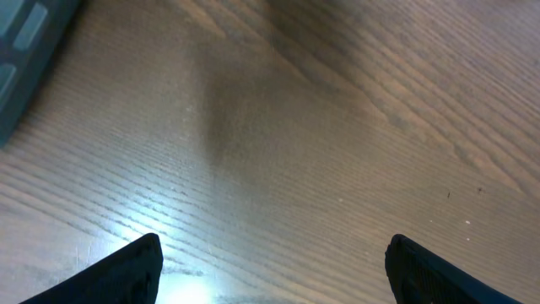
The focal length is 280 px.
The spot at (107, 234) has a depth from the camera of 21.1 centimetres.
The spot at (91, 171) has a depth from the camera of 20.6 centimetres.
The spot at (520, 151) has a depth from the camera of 28.9 centimetres.
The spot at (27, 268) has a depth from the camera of 20.1 centimetres.
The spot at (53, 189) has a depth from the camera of 20.1 centimetres.
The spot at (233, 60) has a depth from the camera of 22.4 centimetres.
